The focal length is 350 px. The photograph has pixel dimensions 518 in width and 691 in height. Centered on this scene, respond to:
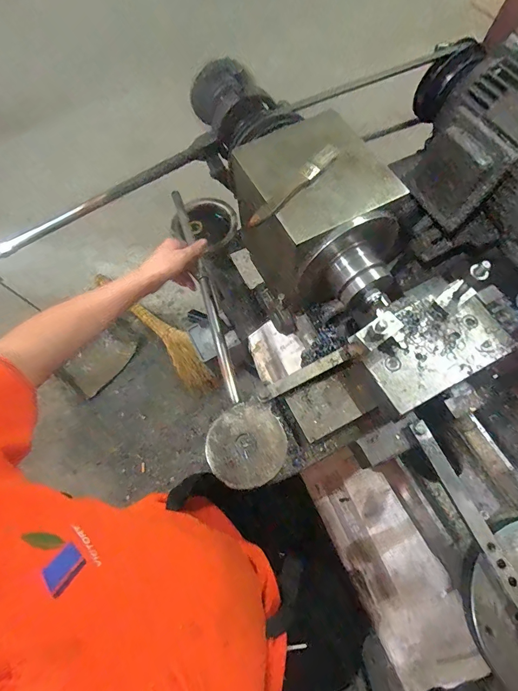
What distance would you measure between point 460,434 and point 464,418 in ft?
0.084

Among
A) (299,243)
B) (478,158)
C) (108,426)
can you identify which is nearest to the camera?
(299,243)

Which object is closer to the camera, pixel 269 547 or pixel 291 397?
pixel 291 397

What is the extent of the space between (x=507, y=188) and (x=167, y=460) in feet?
4.109

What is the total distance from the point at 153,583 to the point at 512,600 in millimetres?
386

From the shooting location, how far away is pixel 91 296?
1.533 ft

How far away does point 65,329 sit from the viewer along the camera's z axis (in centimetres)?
45.0

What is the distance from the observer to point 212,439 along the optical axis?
0.441 meters

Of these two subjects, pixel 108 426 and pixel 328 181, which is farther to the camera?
pixel 108 426

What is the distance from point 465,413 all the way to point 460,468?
82 millimetres

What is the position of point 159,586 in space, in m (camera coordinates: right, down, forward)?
(-0.074, 0.181, 0.264)

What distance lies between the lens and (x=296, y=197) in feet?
1.370

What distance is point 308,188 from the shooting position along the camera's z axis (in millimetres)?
420

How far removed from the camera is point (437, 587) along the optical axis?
0.477m

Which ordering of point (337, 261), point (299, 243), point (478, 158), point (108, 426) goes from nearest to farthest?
1. point (299, 243)
2. point (337, 261)
3. point (478, 158)
4. point (108, 426)

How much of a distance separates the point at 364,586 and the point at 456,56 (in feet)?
2.803

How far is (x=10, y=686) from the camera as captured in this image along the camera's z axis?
13.6 centimetres

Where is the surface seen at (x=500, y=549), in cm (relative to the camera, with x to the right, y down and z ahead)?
(27.1, 22.8, 39.4)

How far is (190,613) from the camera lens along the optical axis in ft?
0.878

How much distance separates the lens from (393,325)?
41.5 centimetres

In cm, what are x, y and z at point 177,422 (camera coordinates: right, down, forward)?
(-31.7, 30.1, 137.3)

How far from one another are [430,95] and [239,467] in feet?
2.286

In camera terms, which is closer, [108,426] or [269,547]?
[269,547]
